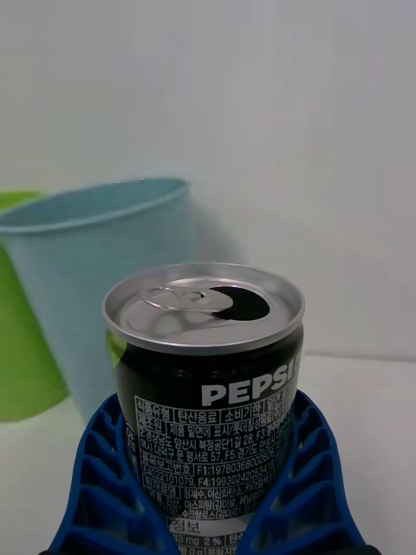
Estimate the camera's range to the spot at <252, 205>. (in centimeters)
About 36.2 cm.

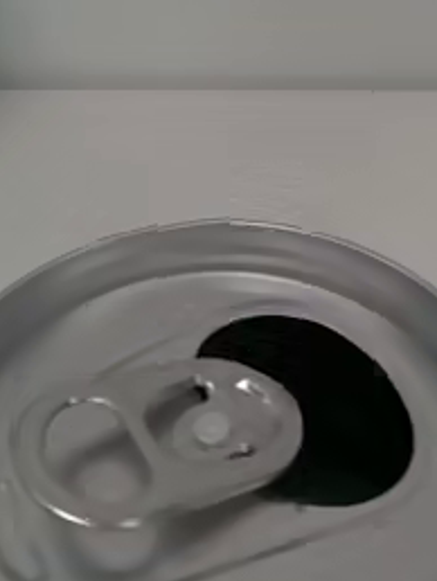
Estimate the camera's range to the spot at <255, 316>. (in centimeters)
About 9.0 cm.

